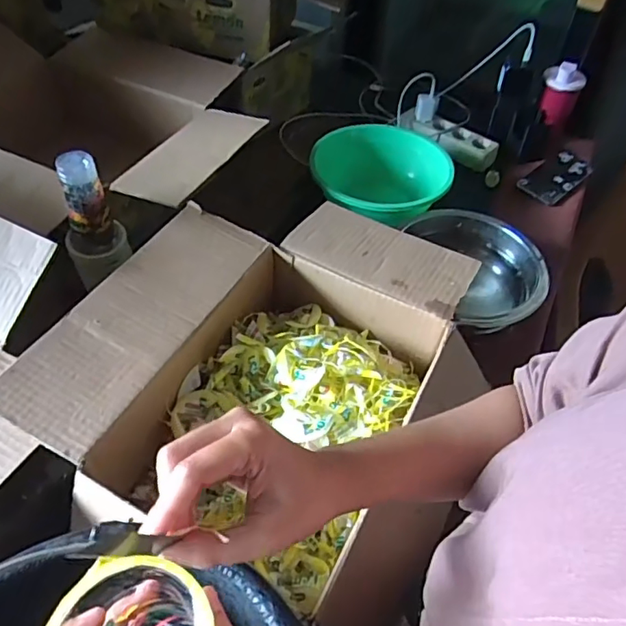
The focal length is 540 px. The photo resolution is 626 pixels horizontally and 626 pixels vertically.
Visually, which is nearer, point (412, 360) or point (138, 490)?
point (138, 490)

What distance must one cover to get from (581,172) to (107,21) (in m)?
0.949

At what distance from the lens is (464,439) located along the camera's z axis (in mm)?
356

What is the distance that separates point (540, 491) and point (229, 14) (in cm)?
94.8

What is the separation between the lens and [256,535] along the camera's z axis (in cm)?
27.2

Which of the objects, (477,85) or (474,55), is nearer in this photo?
(477,85)

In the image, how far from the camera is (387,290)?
0.637m

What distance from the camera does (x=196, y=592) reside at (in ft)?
0.775

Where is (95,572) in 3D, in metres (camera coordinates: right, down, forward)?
(-0.096, 0.115, 0.241)

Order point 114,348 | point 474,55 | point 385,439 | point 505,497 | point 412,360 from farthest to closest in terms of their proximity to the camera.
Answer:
point 474,55 > point 412,360 > point 114,348 > point 385,439 > point 505,497

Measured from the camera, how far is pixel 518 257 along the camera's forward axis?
0.790m

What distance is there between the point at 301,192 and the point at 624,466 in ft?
2.643

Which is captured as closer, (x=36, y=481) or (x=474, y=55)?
(x=36, y=481)

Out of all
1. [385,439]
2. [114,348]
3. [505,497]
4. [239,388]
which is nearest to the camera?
[505,497]

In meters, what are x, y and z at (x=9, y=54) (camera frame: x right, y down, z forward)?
(-0.514, -0.439, 0.930)

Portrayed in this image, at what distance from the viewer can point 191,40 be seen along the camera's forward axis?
1.029m

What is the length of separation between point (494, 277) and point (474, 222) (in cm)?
9.5

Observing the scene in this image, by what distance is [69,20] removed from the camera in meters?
1.485

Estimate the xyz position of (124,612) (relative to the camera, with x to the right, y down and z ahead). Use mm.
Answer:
(-91, 145, 263)

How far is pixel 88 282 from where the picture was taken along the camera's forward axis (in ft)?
2.375

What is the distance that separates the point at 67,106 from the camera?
0.964 meters

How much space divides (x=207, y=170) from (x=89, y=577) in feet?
1.923

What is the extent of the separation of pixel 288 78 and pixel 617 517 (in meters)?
1.007
